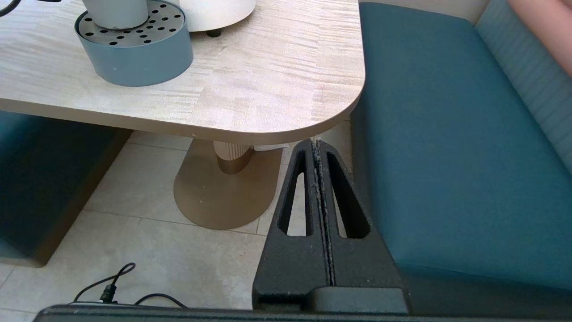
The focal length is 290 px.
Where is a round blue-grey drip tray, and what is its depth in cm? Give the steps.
Position in the image: (140, 56)
Opposite edges: (87, 54), (189, 35)
Apparent size = √((189 − 87)² + (54 − 35)²) = 104 px
True size ≈ 11.4 cm
Depth = focal length × true size ÷ apparent size = 290 × 11.4 ÷ 104 = 31.8 cm
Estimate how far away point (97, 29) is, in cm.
32.2
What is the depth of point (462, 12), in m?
1.220
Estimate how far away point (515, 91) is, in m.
0.924
